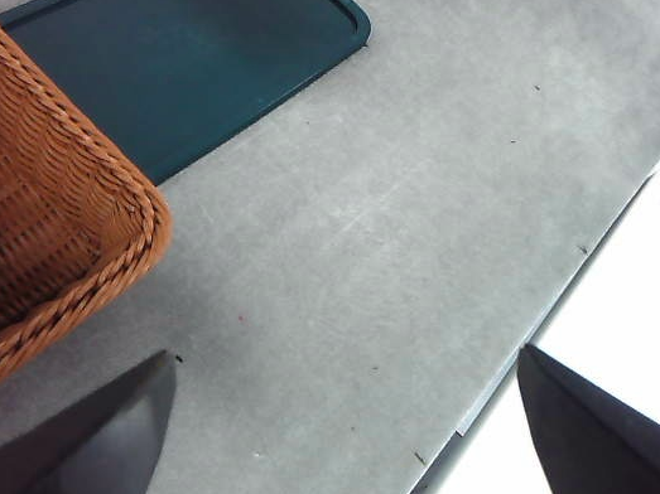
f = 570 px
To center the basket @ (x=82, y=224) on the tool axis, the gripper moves 0.16 m to the left and 0.05 m down.
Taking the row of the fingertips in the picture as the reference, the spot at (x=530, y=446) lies below it.
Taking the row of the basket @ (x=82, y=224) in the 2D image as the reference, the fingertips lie below it.
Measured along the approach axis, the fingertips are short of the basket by 0.22 m.
